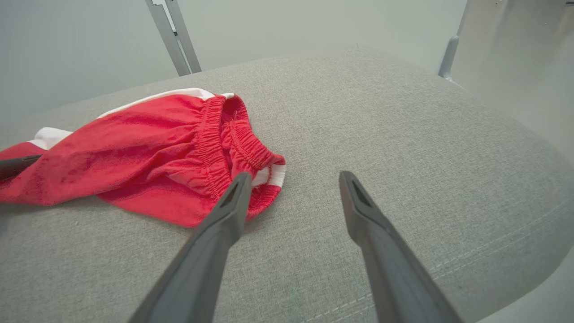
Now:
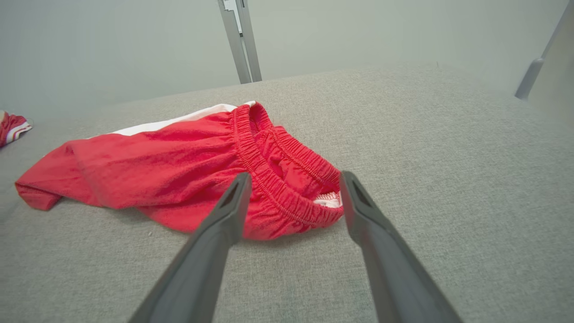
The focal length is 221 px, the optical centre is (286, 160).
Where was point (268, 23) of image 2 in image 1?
[201, 16]
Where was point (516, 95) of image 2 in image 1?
[440, 73]
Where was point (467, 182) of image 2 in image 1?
[366, 138]
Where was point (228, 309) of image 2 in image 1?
[155, 273]
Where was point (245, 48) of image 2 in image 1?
[182, 46]
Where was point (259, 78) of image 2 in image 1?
[197, 70]
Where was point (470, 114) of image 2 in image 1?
[376, 84]
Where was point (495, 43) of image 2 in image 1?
[415, 26]
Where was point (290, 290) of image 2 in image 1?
hidden
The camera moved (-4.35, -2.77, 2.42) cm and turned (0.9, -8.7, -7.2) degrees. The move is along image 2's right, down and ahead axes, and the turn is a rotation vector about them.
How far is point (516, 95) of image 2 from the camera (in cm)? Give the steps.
Same point in image 1: (440, 73)
Lens distortion: too large to triangulate
Depth by eye ~ 83.3 cm
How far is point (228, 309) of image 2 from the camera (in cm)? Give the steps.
Same point in image 1: (155, 273)
Lens distortion: small
Corrected for the turn = (155, 273) rotated by (-0.9, 8.7, 7.2) degrees = (184, 254)
Parallax in y = 254 - 309 = -55 px
Pixels from centre = 254 - 160 = 94 px
Depth = (focal length * move down - pixels from centre * move ahead) / parallax = (221 * (-2.77) - 94 * 2.42) / (-55) = (-612.17 - 227.48) / (-55) = -839.65 / (-55) = 15.3 cm
